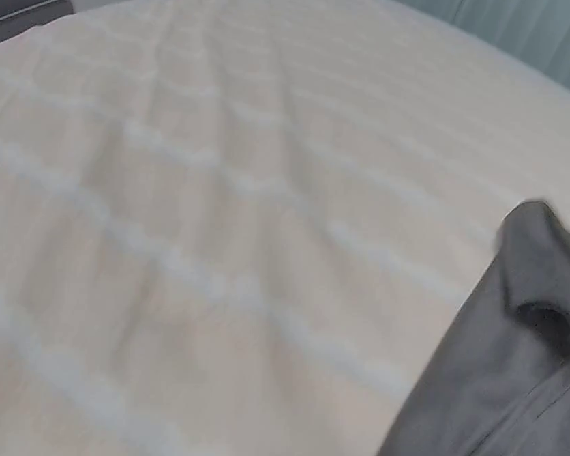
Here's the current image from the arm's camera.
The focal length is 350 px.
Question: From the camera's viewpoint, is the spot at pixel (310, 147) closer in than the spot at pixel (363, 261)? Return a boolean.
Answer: False

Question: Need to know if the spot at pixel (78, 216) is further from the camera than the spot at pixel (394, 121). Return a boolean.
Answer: False

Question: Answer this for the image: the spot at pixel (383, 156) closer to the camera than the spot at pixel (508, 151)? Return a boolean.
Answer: True

